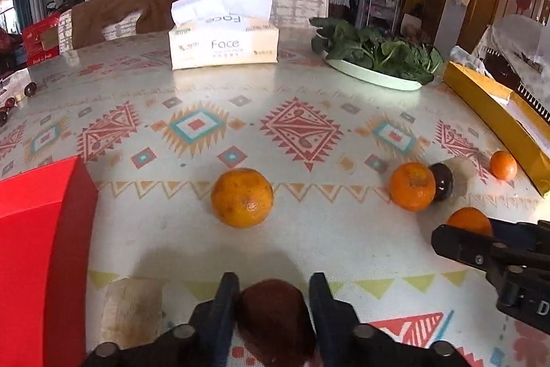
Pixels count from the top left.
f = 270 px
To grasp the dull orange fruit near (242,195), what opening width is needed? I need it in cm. The dull orange fruit near (242,195): about 3.3 cm.
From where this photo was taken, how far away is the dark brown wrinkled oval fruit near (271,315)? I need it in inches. Looks like 4.0 in.
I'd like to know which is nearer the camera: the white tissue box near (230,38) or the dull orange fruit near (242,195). The dull orange fruit, I think.
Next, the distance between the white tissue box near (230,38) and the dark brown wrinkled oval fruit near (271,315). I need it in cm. Straight line: 31.6 cm.
